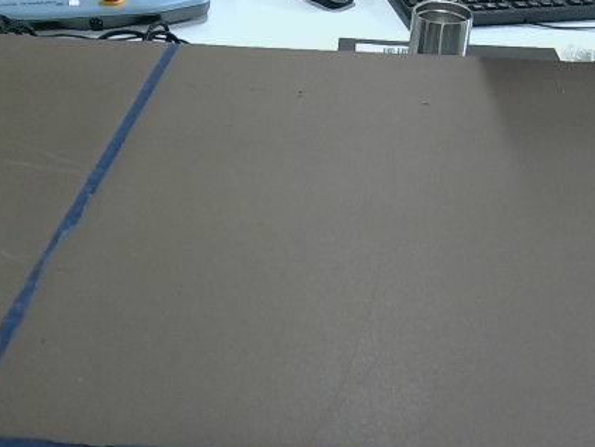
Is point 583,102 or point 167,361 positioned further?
point 583,102

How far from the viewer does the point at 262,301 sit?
34.9cm

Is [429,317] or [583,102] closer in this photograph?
[429,317]

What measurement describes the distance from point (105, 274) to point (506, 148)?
28.4 centimetres

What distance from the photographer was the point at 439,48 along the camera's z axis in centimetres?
59.2

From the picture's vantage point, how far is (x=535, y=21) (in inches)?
34.21

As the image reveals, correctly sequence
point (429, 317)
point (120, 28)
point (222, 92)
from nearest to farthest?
point (429, 317) < point (222, 92) < point (120, 28)

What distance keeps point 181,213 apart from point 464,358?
0.622ft

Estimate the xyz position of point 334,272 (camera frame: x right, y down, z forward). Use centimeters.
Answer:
(2.1, 2.7, 36.5)

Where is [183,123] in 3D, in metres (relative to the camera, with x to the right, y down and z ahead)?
(-0.084, -0.075, 0.485)

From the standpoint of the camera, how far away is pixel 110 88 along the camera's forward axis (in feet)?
1.727

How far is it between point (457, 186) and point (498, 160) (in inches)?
1.85

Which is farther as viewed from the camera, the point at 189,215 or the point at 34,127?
the point at 34,127

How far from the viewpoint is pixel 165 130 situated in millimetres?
478

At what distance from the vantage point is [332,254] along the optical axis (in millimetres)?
376

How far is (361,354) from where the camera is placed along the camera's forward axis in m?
0.322

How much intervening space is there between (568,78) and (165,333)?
40.3cm

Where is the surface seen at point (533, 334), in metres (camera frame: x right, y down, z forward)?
(0.120, 0.057, 0.331)

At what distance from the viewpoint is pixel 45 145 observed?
0.462 metres

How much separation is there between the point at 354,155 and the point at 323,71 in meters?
0.127

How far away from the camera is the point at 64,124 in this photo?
48.3 cm

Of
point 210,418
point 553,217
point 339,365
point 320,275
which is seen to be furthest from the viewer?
point 553,217

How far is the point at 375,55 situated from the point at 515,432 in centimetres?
37.3
